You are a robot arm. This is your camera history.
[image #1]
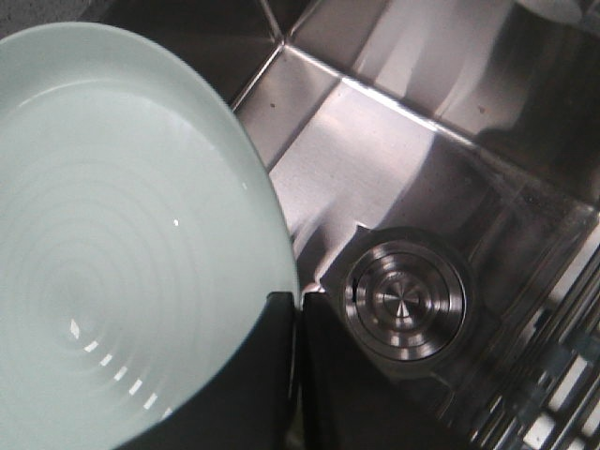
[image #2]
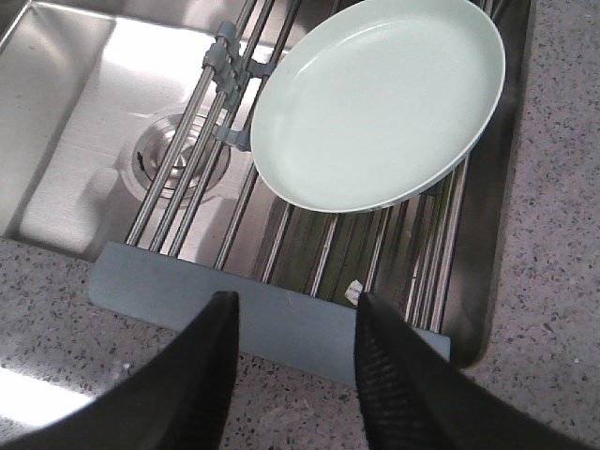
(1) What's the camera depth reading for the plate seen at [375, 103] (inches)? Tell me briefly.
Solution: Close to 13.7 inches.
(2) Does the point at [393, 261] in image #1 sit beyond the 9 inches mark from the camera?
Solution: yes
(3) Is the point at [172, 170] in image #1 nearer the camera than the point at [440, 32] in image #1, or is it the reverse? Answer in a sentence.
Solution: That would be the point at [172, 170] in image #1.
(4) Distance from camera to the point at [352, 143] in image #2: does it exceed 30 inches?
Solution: no
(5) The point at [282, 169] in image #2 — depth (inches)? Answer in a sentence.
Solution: I'd say 13.8 inches.
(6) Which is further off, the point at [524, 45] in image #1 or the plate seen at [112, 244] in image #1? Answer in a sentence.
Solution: I'd go with the point at [524, 45] in image #1.
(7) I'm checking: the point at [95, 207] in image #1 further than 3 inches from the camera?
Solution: yes
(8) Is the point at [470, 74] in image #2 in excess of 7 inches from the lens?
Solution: yes
